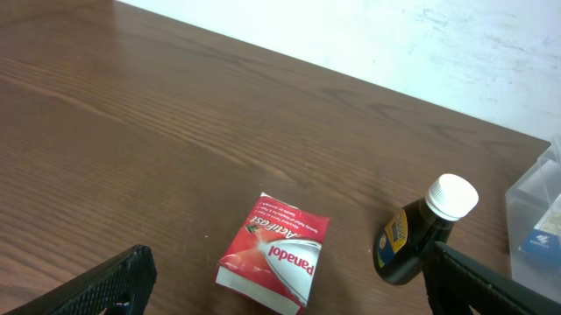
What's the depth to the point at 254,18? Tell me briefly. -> 57.8 centimeters or so.
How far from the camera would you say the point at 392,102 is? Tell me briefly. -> About 54.4 centimeters.
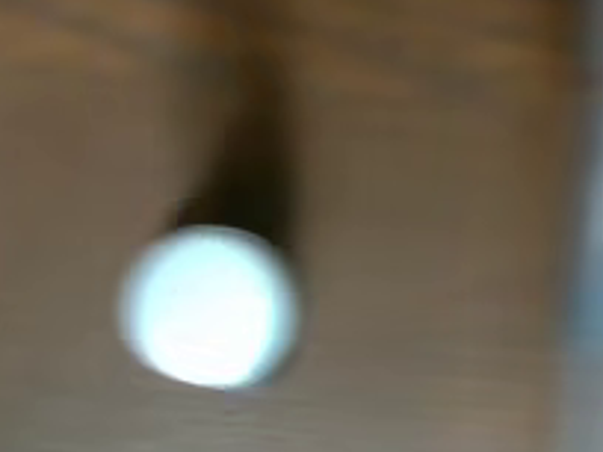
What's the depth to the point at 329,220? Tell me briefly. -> 29.8 centimeters or so.
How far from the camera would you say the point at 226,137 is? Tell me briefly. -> About 29.8 centimeters.
